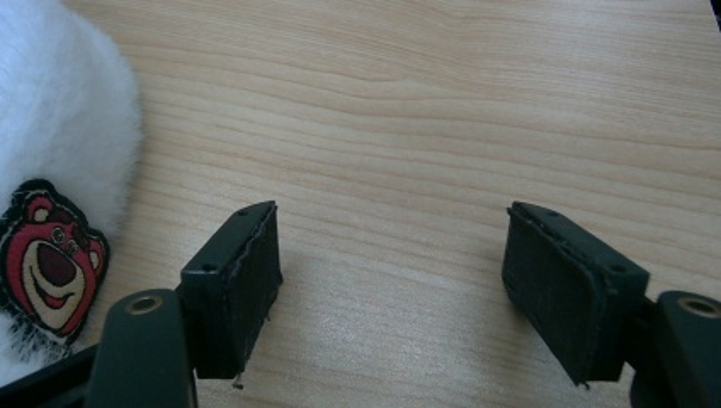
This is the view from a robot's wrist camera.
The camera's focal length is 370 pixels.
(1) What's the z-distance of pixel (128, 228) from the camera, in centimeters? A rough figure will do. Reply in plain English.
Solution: About 12 cm.
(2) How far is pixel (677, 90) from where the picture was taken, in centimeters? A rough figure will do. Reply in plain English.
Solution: About 15 cm from the camera.
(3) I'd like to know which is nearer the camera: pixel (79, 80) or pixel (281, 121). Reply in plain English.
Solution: It looks like pixel (79, 80) is nearer.
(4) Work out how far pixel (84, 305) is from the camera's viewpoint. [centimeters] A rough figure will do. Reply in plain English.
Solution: Depth: 10 cm.
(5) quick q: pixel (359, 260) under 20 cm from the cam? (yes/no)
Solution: yes
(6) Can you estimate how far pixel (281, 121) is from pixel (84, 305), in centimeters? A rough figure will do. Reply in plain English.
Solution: approx 8 cm
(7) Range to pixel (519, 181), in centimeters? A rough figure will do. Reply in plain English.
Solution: Roughly 13 cm.
